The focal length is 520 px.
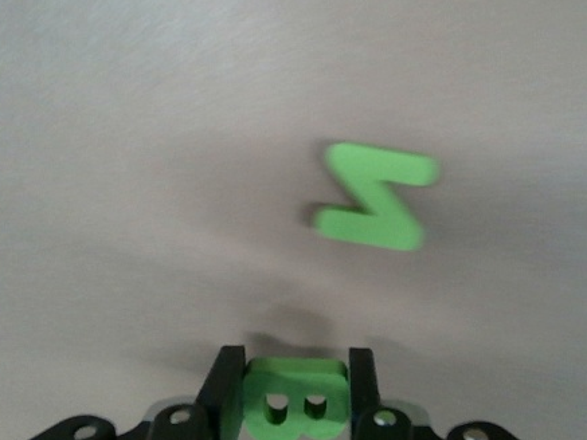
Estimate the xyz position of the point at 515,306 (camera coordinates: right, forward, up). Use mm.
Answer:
(73, 168, -29)

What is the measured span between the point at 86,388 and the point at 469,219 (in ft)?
0.459

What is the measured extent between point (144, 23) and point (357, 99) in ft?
0.225

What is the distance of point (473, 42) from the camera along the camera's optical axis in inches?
5.97

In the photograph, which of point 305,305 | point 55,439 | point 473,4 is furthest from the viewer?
point 305,305

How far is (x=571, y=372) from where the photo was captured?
172 millimetres

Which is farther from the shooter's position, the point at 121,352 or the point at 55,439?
the point at 121,352

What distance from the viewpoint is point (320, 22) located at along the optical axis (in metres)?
0.154

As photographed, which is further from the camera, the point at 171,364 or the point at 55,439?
the point at 171,364

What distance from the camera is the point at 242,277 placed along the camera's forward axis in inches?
6.76

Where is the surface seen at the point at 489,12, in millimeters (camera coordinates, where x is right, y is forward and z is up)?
(59, 149, 62)

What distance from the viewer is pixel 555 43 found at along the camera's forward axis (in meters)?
0.150

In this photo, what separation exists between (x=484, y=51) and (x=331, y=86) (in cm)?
4.8

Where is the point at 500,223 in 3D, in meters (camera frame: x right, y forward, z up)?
(0.066, 0.163, -0.001)

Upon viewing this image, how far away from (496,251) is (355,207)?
0.048 m

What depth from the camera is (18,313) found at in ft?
0.588

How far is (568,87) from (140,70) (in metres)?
0.132

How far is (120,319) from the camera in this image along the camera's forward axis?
0.177 meters

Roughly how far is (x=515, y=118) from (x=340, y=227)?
6.4 centimetres

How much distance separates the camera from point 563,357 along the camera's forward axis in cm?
17.1

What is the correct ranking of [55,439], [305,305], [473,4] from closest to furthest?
[55,439], [473,4], [305,305]

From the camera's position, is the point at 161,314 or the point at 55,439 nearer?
the point at 55,439

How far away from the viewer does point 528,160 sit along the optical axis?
0.158 metres
